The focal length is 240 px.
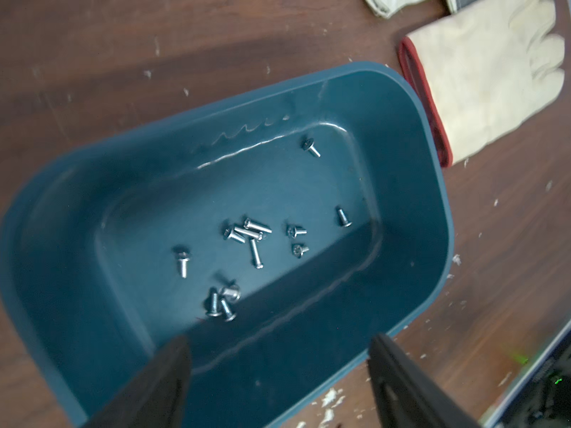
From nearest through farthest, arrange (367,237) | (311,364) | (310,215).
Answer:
(311,364) → (310,215) → (367,237)

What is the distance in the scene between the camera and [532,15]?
0.286m

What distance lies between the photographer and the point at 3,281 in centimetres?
9.1

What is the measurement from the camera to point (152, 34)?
16.1cm

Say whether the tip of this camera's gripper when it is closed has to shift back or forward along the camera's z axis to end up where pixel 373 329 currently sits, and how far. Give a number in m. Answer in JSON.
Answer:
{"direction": "forward", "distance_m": 0.073}

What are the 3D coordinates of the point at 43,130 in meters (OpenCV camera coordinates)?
(-0.150, -0.048, 0.142)

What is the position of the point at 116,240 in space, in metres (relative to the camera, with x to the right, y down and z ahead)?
(-0.113, 0.017, 0.157)

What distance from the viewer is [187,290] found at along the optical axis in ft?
0.572

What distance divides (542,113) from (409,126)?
0.316 meters

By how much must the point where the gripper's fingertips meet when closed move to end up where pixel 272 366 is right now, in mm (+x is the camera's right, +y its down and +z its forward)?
(-6, 50, 72)

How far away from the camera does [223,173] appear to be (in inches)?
7.10

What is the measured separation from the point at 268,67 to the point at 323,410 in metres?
0.288

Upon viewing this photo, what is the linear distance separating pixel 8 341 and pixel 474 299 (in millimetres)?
429

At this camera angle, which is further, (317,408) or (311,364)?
(317,408)

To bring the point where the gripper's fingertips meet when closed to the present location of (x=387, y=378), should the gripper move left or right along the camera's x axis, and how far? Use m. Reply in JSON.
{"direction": "right", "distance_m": 0.038}

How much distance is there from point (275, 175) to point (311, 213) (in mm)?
44

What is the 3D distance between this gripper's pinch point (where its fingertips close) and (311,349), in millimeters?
87

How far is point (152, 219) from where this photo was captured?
0.164m

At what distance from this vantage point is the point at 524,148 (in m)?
0.324

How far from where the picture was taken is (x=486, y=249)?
305 mm

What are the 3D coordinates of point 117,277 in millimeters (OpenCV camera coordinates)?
(-113, 40, 158)

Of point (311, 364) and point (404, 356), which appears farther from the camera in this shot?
point (311, 364)

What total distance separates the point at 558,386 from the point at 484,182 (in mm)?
281

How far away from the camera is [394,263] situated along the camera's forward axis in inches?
8.52

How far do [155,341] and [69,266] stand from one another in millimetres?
73

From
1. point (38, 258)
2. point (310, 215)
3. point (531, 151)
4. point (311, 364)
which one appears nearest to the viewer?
point (38, 258)

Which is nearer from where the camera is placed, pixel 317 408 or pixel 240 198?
pixel 240 198
